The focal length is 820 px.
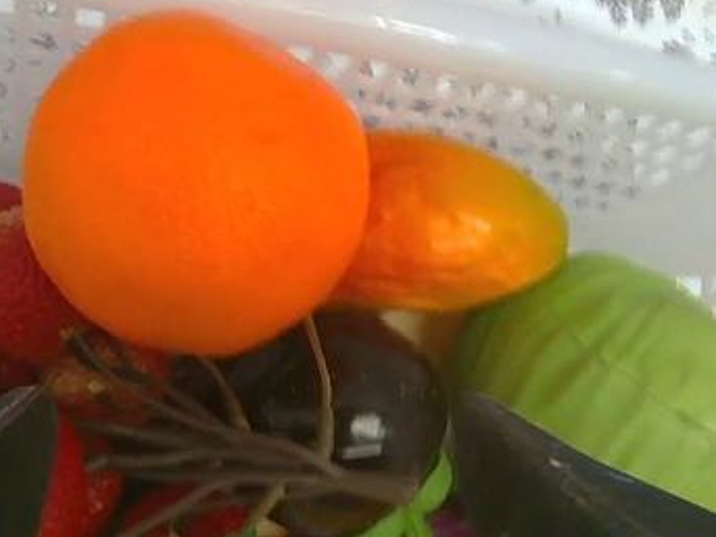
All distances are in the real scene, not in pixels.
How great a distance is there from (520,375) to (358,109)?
0.281 ft

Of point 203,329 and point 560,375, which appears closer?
point 203,329

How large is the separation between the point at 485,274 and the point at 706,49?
20.8cm

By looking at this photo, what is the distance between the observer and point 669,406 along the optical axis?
21.8cm

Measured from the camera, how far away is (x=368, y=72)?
21.6cm

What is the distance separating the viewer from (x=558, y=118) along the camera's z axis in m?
0.242

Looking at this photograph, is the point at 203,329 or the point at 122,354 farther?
the point at 122,354

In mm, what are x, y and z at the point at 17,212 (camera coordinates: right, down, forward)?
(-86, -14, 199)

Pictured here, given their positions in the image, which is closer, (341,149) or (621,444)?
(341,149)

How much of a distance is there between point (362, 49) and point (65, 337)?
103 millimetres

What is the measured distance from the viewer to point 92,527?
0.192 meters

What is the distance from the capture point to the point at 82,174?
15.6cm

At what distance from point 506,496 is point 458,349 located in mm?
136

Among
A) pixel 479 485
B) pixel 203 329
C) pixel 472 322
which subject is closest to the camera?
pixel 479 485

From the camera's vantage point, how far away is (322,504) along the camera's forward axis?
21.0 centimetres

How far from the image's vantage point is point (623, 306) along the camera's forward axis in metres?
0.234

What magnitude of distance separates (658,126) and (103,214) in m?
0.168

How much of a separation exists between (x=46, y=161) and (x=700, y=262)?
225 millimetres

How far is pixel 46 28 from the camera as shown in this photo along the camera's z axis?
0.622 feet

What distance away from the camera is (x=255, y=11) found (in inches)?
7.55

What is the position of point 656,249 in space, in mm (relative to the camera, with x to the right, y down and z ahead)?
(105, -6, 305)

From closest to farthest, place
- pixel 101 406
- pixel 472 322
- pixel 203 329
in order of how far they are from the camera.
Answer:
1. pixel 203 329
2. pixel 101 406
3. pixel 472 322

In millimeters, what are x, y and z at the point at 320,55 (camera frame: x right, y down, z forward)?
(-10, -53, 208)
